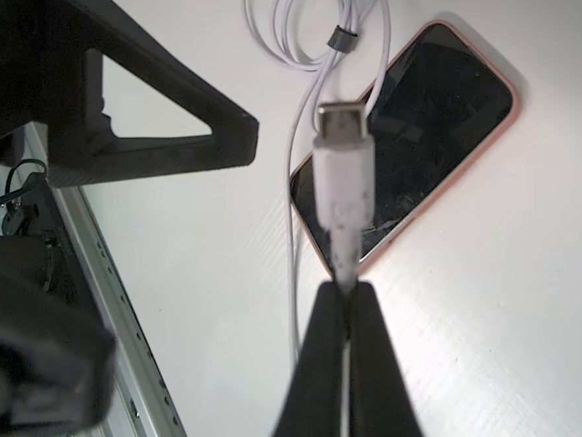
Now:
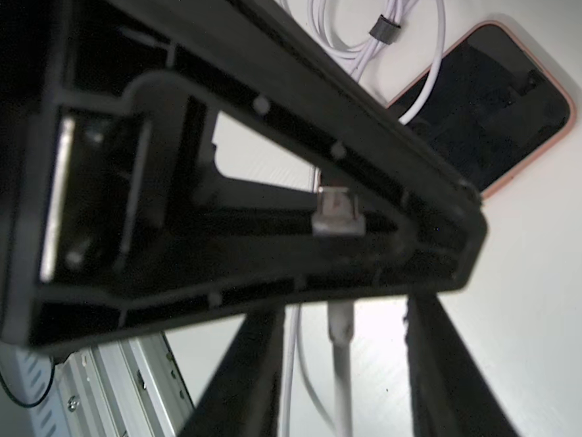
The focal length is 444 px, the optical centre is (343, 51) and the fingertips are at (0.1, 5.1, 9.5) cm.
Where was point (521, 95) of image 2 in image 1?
[468, 89]
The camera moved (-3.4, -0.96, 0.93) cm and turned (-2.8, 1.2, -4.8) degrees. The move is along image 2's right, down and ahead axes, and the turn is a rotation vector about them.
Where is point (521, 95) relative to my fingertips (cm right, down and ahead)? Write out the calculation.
Same point in image 1: (468, 89)
Lens distortion: small
With the camera's turn undone = (468, 89) rotated by (2.8, -1.2, 4.8) degrees = (455, 77)
Disparity in x = 455 - 521 = -66 px
Pixels from centre = 455 - 343 = 112 px
Depth = (focal length * move right - pixels from centre * move ahead) / disparity = (444 * (-3.4) - 112 * 0.93) / (-66) = (-1509.6 - 104.16) / (-66) = -1613.76 / (-66) = 24.5 cm
Right of the camera = (x - centre x) * depth / focal length = (521 - 343) * 24.5 / 444 = 9.8 cm
Down from the camera = (y - centre y) * depth / focal length = (95 - 51) * 24.5 / 444 = 2.4 cm
Offset = (right, down, depth) - fingertips = (9.8, 2.4, 24.5) - (0.1, 5.1, 9.5) = (9.7, -2.7, 15.0) cm
Would closing now pinch that exact spot? no
